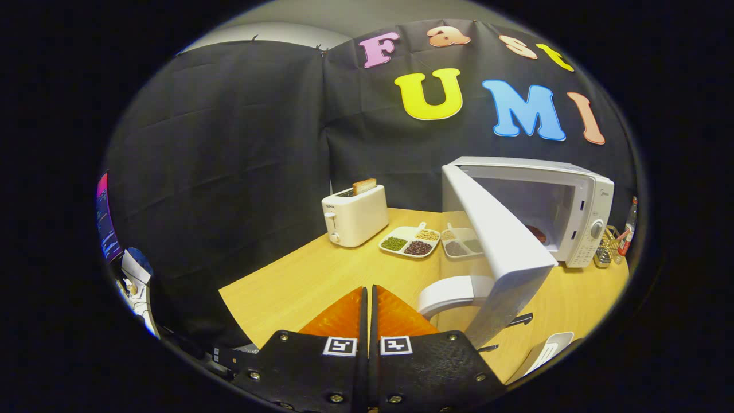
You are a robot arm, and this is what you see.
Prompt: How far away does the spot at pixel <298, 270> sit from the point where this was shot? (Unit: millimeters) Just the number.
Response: 474

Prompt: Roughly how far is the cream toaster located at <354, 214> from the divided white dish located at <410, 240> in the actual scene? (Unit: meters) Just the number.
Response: 0.184

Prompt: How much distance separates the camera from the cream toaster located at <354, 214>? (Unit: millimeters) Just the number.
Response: 518

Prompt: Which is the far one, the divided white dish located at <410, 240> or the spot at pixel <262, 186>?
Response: spot at pixel <262, 186>

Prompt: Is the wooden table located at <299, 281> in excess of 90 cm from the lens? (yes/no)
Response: no

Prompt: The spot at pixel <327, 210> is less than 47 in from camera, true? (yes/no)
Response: yes

